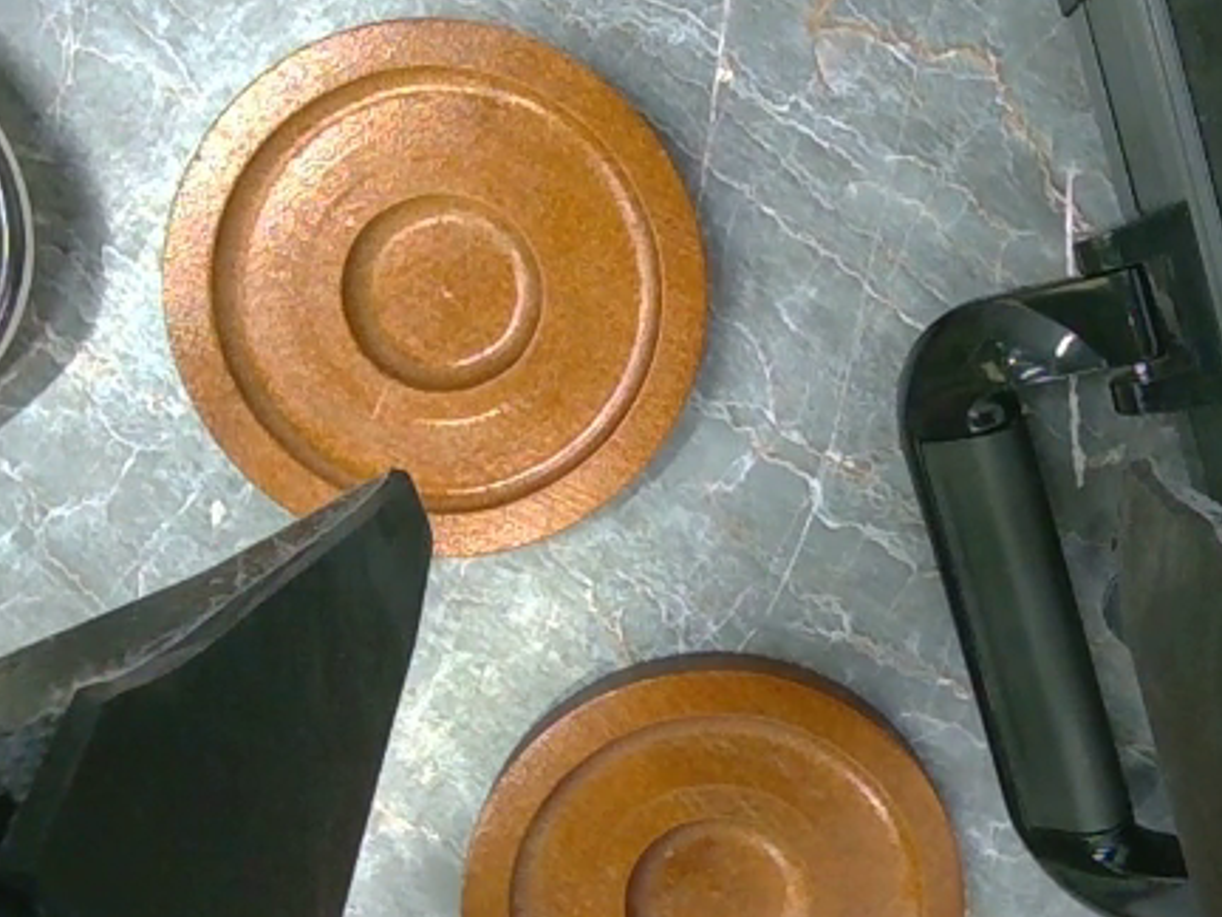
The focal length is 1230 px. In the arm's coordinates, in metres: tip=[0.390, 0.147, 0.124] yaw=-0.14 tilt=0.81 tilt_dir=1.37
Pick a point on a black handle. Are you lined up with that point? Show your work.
Black handle: at (1048, 332)
Where the gripper would land if lowered straight down: (740, 399)
Offset right in the image ~ 0.056 m
Offset up in the image ~ 0.016 m
Image right, in the arm's axes = (cos(yaw), sin(yaw)) = (cos(-0.14), sin(-0.14)) = (0.990, -0.140)
Image up, in the arm's axes = (-sin(yaw), cos(yaw)) = (0.140, 0.990)
Move = offset right * image right + offset up * image up = 0.056 * (0.990, -0.140) + 0.016 * (0.140, 0.990) = (0.058, 0.008) m
New position = tip + move = (0.390, 0.147) + (0.058, 0.008) = (0.448, 0.155) m
Distance to move = sqrt(0.058**2 + 0.008**2) = 0.059 m
Lined up (within 0.02 m)? 0.059 >= 0.02, so no
